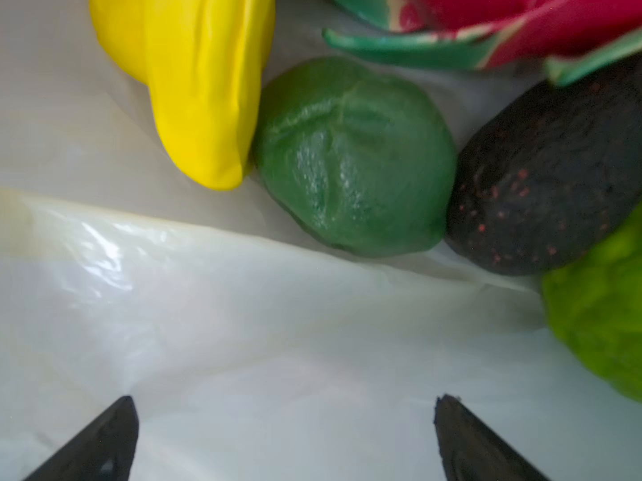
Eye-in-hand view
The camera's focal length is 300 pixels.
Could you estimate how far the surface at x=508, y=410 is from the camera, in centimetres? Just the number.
16.9
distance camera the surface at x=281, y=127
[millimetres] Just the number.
99
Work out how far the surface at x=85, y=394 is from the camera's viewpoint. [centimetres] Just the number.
16.1
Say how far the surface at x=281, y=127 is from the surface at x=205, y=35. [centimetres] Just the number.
3.2
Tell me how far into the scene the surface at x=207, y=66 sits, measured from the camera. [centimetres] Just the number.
8.3
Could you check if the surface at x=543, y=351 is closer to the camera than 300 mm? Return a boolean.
True
